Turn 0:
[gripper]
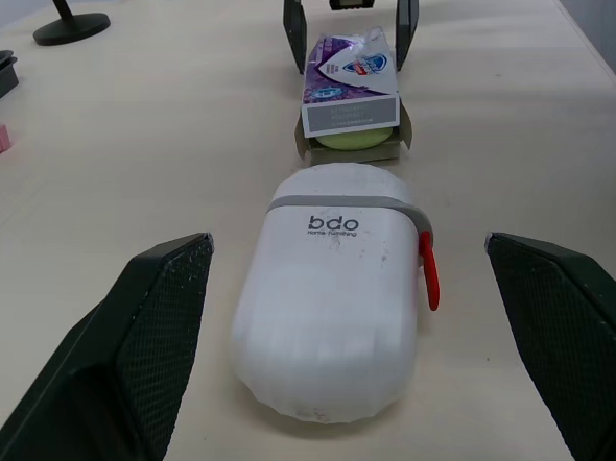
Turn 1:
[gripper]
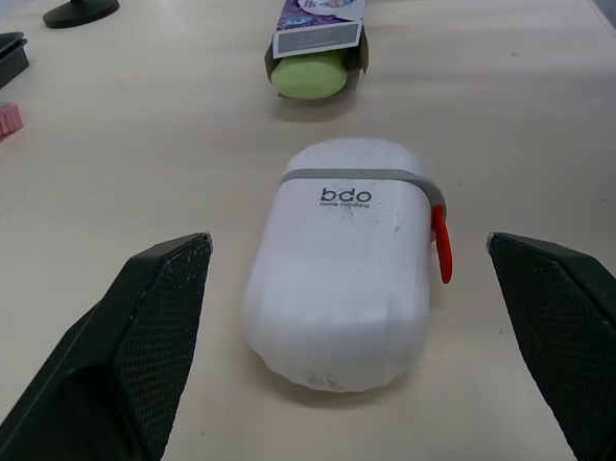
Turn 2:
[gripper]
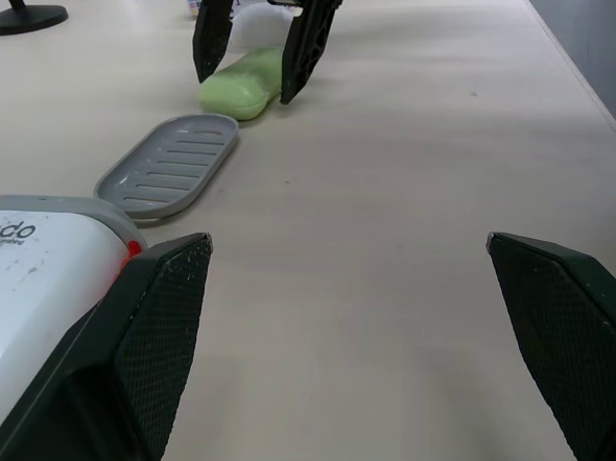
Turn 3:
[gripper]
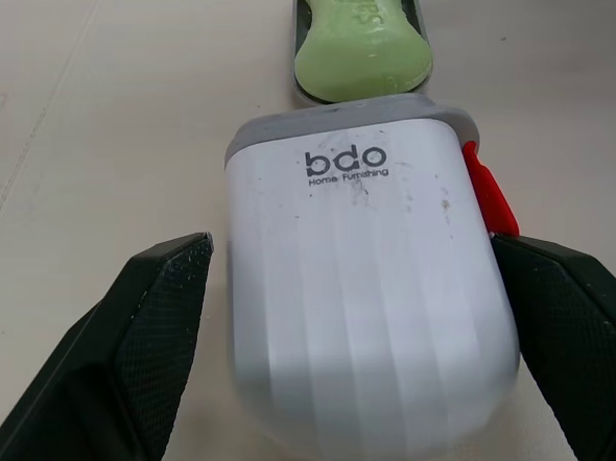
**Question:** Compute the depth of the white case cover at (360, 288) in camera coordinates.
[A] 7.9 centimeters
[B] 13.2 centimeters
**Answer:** [A] 7.9 centimeters

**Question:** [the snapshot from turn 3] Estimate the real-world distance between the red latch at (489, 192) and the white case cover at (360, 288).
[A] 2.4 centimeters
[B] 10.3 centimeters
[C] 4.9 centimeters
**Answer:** [C] 4.9 centimeters

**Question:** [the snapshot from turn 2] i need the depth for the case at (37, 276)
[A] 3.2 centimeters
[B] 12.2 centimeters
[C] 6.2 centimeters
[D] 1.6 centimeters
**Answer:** [B] 12.2 centimeters

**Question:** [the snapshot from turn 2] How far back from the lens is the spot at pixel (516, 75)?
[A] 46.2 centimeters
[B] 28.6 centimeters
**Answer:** [B] 28.6 centimeters

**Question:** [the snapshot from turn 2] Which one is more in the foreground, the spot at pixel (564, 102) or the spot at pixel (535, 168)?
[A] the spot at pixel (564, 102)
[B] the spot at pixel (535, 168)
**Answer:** [B] the spot at pixel (535, 168)

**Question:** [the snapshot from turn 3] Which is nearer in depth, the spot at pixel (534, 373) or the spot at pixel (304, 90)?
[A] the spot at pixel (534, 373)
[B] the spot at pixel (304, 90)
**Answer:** [A] the spot at pixel (534, 373)

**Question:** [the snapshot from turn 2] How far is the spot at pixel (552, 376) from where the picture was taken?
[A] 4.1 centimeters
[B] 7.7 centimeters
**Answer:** [B] 7.7 centimeters

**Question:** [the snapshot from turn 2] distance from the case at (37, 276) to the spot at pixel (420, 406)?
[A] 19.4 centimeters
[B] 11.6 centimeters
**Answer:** [B] 11.6 centimeters

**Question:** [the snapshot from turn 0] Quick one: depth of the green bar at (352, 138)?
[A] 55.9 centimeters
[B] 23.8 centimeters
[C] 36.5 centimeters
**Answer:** [B] 23.8 centimeters

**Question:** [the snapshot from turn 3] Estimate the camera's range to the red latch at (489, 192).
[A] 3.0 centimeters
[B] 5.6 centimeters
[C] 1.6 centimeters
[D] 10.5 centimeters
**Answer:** [D] 10.5 centimeters

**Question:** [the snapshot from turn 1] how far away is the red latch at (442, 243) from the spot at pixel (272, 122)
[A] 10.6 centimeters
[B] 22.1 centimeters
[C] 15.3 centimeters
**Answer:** [C] 15.3 centimeters

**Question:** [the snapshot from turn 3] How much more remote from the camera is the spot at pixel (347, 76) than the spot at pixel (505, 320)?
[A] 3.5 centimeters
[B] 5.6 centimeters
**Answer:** [B] 5.6 centimeters

